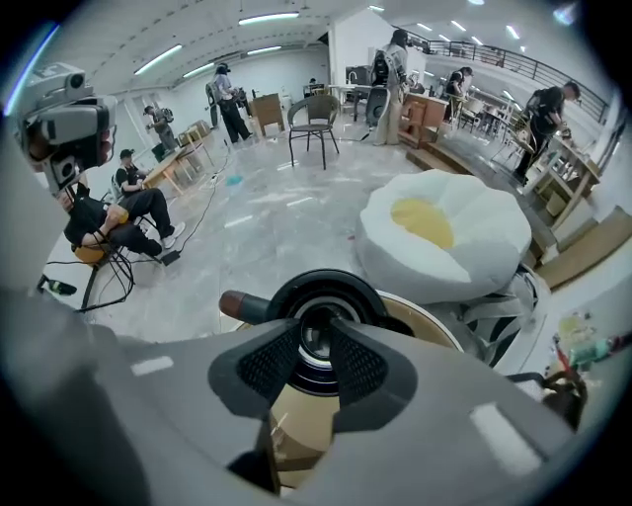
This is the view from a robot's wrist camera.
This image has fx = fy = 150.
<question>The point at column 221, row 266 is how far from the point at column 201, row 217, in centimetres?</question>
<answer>69.1 centimetres</answer>
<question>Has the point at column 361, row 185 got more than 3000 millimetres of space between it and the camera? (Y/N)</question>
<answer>N</answer>
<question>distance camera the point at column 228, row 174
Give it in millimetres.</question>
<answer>1682 millimetres</answer>
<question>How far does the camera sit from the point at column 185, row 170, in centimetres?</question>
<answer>176.2 centimetres</answer>
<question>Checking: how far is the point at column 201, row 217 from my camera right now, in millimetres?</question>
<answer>1234 millimetres</answer>
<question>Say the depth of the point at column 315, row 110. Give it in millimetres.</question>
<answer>1307 millimetres</answer>
